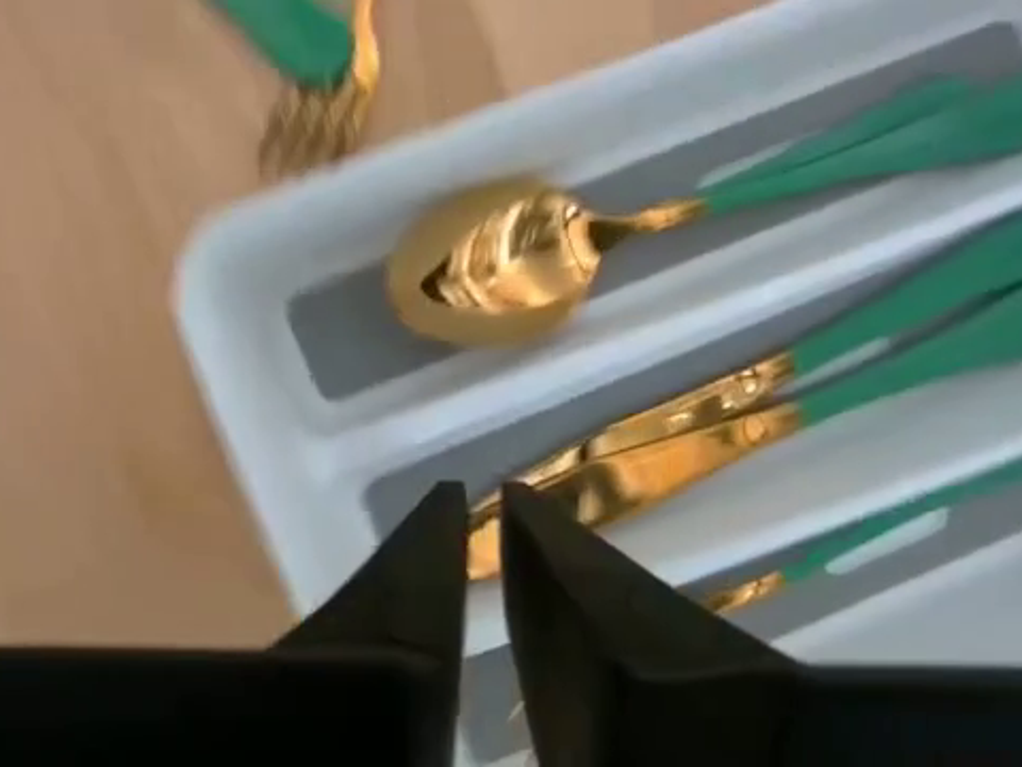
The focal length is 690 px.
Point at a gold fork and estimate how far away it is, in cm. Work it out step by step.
Location: (318, 116)
Opposite edges: (273, 175), (376, 48)
Apparent size = sqrt((376 - 273)^2 + (175 - 48)^2) = 164 px
Actual size ≈ 4.5 cm
Depth = focal length * actual size / apparent size = 690 * 4.5 / 164 = 18.9 cm
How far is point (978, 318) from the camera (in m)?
0.198
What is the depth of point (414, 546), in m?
0.080
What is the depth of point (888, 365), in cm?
19.9
